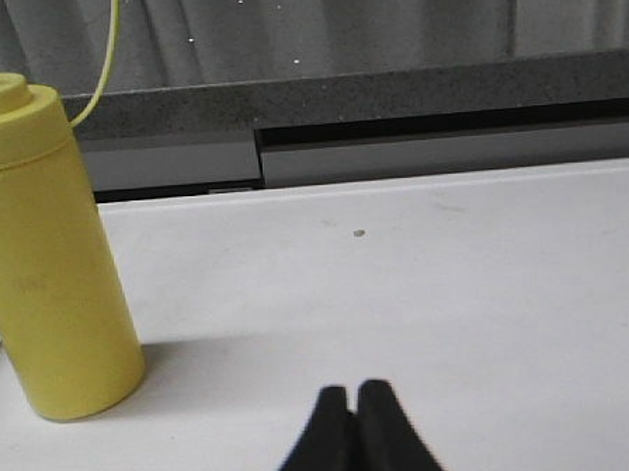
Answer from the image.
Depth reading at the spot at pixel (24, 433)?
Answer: Depth: 0.371 m.
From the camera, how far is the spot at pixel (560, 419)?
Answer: Estimated at 0.329 m.
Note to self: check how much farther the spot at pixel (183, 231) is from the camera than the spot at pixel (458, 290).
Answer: Depth difference is 0.115 m.
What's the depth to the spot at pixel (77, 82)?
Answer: 0.601 m from the camera.
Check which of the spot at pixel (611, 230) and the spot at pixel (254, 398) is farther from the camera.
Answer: It would be the spot at pixel (611, 230).
